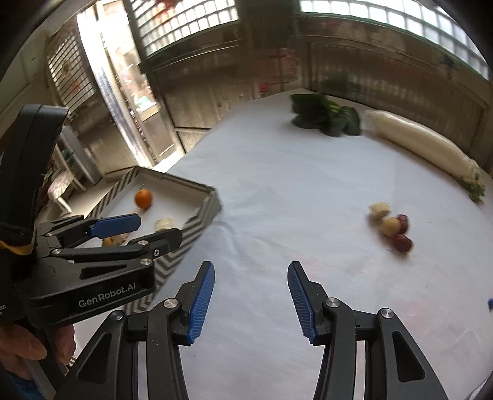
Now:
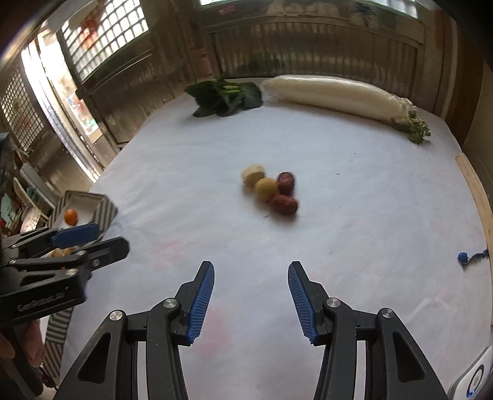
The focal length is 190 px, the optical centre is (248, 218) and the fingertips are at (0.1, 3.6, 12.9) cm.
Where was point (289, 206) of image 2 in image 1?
[408, 245]
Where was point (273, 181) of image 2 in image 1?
[396, 221]
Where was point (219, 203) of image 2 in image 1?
[350, 230]
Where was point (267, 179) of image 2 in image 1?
[393, 218]
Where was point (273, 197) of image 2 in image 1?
[397, 235]
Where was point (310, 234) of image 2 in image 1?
[415, 270]
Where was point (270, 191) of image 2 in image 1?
[395, 229]
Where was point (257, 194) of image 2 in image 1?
[382, 228]
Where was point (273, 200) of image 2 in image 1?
[398, 238]
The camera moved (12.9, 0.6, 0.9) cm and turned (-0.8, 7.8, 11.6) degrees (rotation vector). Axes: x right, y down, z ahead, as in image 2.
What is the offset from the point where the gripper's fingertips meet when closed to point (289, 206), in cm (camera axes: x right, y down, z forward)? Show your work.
In image 1: (408, 245)
Lens distortion: too large to triangulate
Depth by eye ≈ 17.9 cm
Right of the camera = (x - centre x) * depth / focal length = (289 - 248) * 17.9 / 190 = 3.9 cm
Down from the camera = (y - centre y) * depth / focal length = (206 - 218) * 17.9 / 190 = -1.1 cm
From the fingertips = (right, down, depth) - fingertips = (3.9, -1.1, 17.9) - (0.1, 3.6, 12.9) = (3.8, -4.7, 5.0) cm
Between the fingers? no
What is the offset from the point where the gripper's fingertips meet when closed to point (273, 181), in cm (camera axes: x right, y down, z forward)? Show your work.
In image 1: (396, 221)
Lens distortion: too large to triangulate
Depth by eye ≈ 19.3 cm
Right of the camera = (x - centre x) * depth / focal length = (273 - 248) * 19.3 / 190 = 2.5 cm
Down from the camera = (y - centre y) * depth / focal length = (181 - 218) * 19.3 / 190 = -3.8 cm
From the fingertips = (right, down, depth) - fingertips = (2.5, -3.8, 19.3) - (0.1, 3.6, 12.9) = (2.4, -7.4, 6.4) cm
Between the fingers? no
